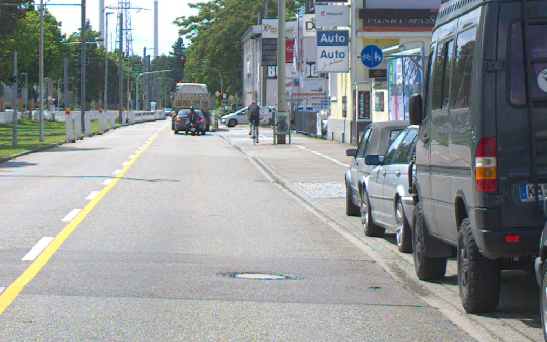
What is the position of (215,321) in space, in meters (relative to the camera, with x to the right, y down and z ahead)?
(-0.40, 1.05, 12.97)

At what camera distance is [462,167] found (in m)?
15.0

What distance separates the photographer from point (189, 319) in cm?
1307

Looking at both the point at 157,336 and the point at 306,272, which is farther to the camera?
the point at 306,272

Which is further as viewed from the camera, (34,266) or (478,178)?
(34,266)

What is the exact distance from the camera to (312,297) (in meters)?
14.8

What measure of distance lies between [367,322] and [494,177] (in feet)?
4.50

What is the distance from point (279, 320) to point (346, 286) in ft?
9.08

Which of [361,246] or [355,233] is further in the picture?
[355,233]

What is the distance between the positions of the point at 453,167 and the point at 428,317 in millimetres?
2023

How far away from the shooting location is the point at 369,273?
17458 mm

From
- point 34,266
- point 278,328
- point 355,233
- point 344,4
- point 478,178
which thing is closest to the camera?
point 278,328

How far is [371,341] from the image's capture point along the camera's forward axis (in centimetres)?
1218

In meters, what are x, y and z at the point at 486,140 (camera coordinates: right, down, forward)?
(1.55, -0.22, 13.56)

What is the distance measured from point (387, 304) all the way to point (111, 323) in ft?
9.14

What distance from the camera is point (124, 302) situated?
13935mm

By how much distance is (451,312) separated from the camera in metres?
14.2

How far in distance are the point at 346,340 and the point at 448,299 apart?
3.39 m

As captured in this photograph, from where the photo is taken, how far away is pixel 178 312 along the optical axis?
13448mm

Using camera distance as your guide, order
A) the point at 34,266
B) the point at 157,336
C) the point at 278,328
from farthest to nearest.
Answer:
the point at 34,266 > the point at 278,328 > the point at 157,336

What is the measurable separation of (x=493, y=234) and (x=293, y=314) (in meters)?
1.59

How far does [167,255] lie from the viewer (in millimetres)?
18463

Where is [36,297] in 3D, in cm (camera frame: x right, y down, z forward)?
(-180, 96, 1405)
